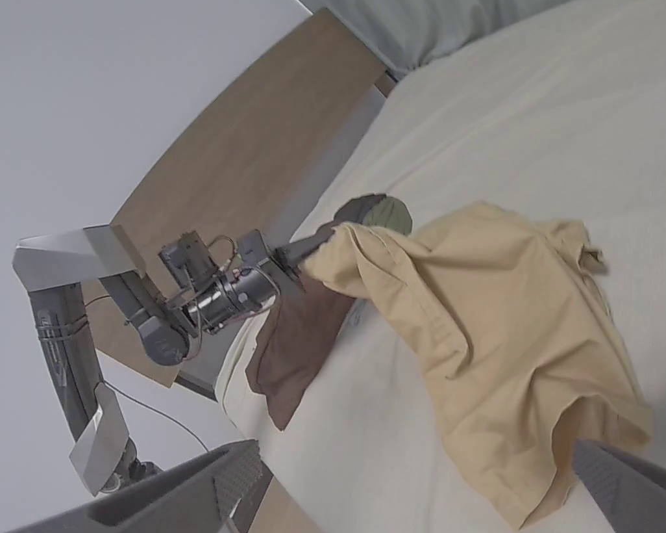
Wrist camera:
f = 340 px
(1) How far away from the viewer does point (296, 409) sit?
Solution: 0.587 m.
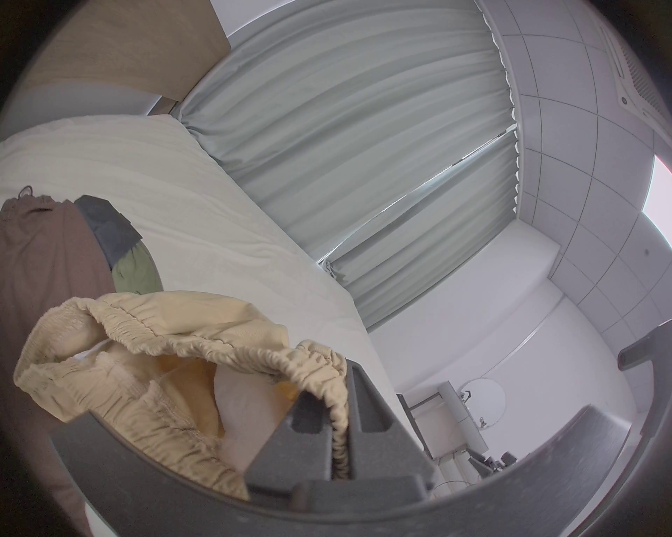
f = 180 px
(2) How far away from the viewer does point (413, 176) sit?
Solution: 1.234 m.
